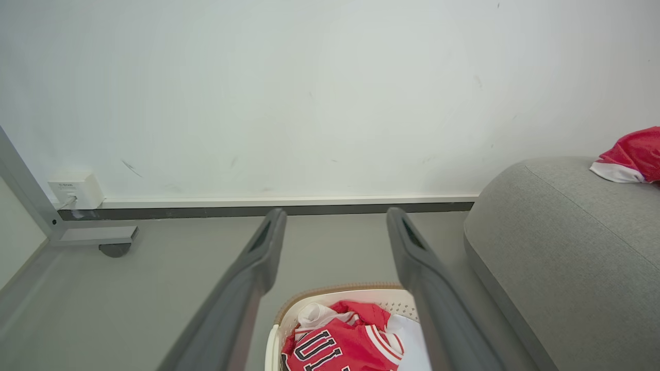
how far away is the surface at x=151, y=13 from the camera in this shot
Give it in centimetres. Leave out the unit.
47.8
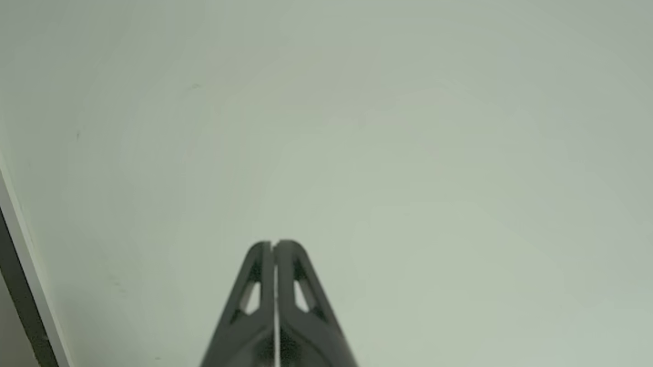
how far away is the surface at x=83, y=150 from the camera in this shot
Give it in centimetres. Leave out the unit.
64.0
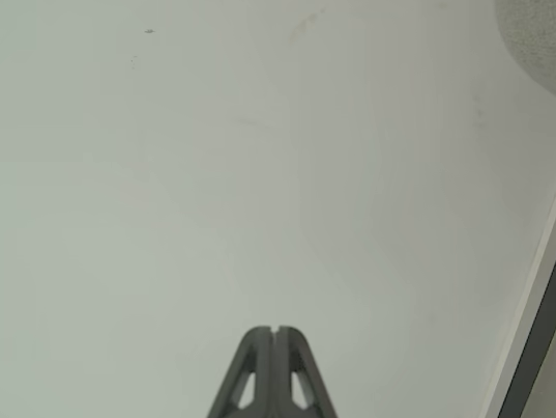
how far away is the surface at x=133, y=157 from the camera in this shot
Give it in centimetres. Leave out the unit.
62.5
